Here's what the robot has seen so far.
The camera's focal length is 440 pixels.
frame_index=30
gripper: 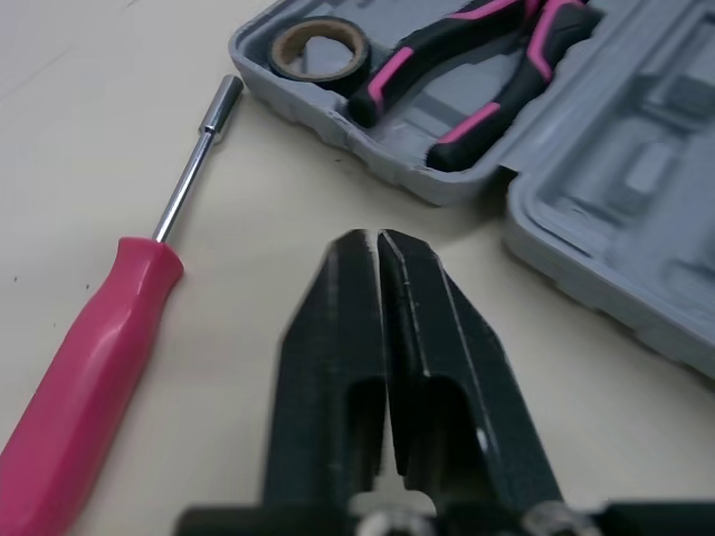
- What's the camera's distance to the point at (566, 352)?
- 12.0 cm
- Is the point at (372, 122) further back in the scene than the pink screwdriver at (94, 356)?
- yep
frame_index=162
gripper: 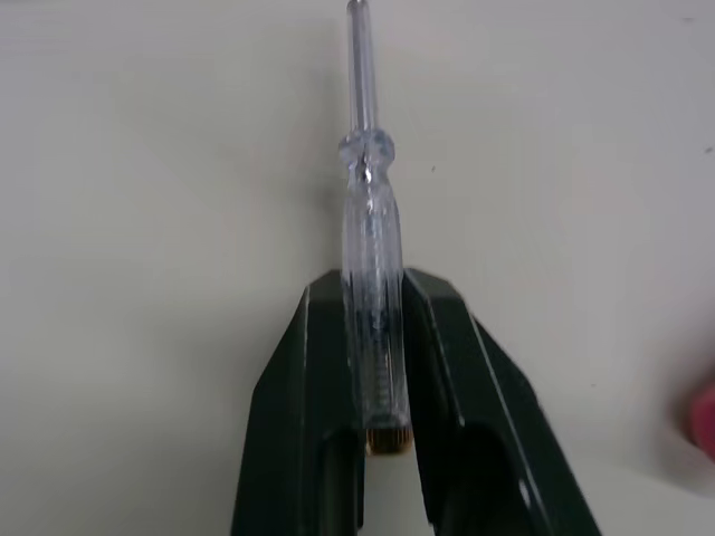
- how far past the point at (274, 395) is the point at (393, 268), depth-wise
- 3.0 cm
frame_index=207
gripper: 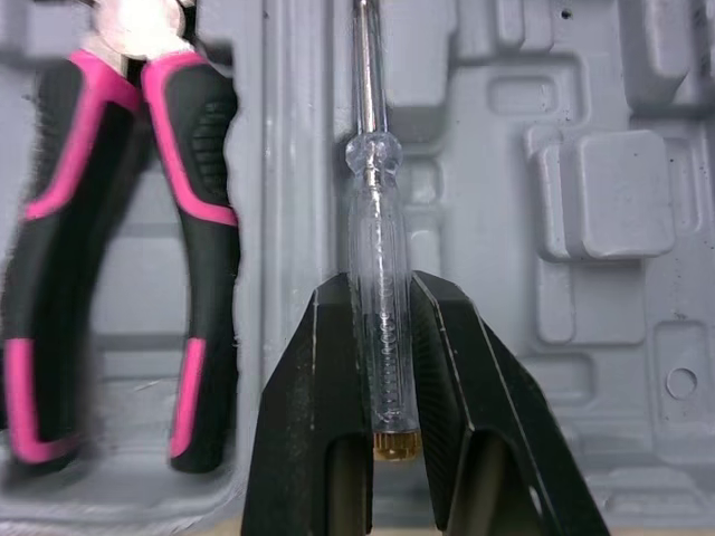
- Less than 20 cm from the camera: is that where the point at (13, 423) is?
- yep
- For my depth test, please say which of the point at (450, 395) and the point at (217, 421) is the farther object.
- the point at (217, 421)
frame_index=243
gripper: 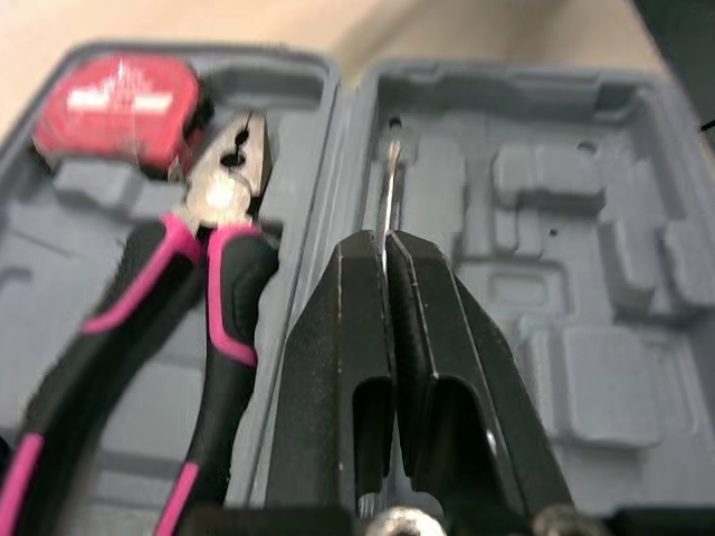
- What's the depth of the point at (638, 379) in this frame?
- 11.0 cm
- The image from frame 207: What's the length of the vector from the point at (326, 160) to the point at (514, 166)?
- 4.8 cm
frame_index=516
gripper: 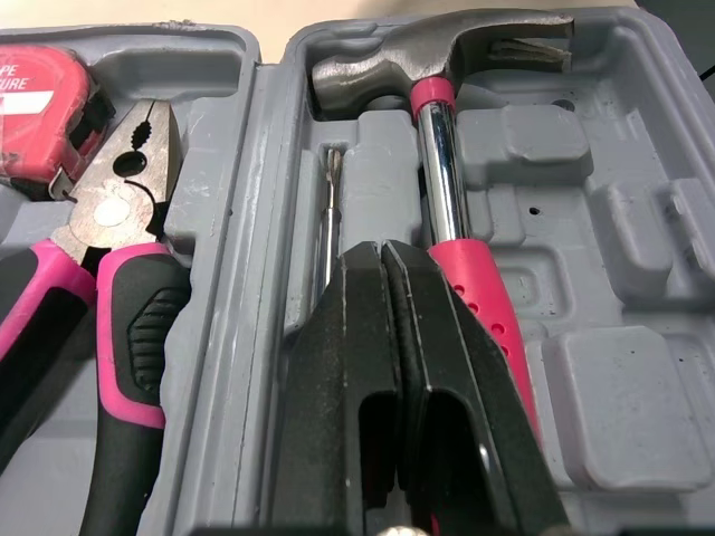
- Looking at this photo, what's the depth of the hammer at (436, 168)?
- 11.7 cm
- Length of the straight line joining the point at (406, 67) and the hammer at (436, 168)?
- 3.8 cm
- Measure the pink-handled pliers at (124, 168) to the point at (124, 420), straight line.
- 7.5 cm
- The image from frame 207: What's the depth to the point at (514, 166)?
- 11.3 cm
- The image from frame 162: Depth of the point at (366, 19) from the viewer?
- 10.9 cm
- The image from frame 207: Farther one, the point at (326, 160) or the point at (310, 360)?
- the point at (326, 160)
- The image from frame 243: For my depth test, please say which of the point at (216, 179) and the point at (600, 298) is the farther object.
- the point at (216, 179)
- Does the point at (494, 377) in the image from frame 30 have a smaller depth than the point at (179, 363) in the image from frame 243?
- yep
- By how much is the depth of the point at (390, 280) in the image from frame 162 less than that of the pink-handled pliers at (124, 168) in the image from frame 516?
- 3.6 cm
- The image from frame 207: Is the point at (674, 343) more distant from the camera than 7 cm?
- yep
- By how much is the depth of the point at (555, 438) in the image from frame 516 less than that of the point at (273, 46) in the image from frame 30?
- 9.7 cm
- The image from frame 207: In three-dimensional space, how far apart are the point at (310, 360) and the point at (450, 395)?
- 2.1 cm
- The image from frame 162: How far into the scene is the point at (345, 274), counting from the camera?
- 9.3 cm
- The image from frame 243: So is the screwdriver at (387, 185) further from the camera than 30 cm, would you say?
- nope
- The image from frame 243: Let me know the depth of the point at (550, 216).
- 14.8 cm
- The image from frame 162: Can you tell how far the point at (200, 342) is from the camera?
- 9.7 cm
